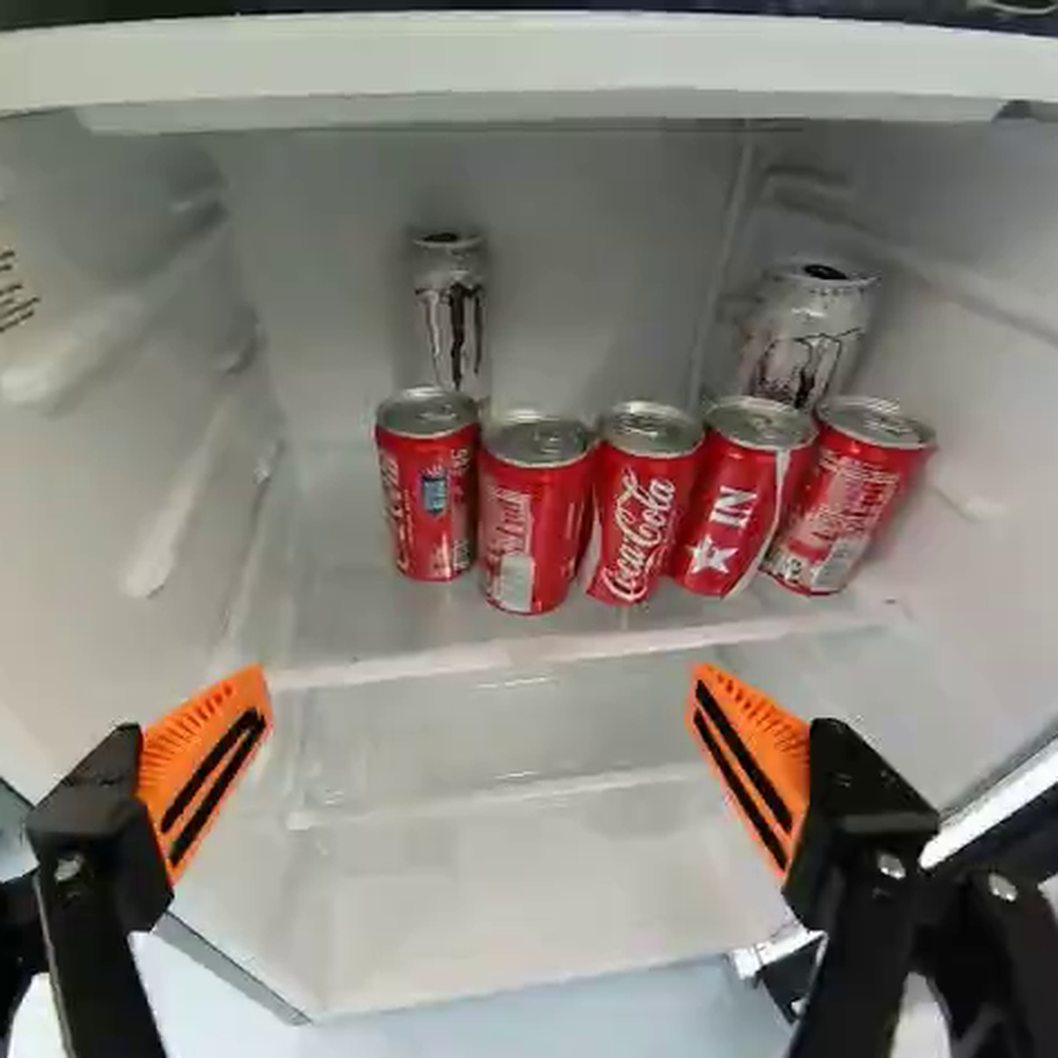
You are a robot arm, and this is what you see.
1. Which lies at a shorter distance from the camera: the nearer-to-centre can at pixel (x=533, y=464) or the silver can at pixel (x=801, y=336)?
the nearer-to-centre can
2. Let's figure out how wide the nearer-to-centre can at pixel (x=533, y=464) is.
5.5 centimeters
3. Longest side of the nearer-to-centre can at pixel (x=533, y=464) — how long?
10.9 centimeters
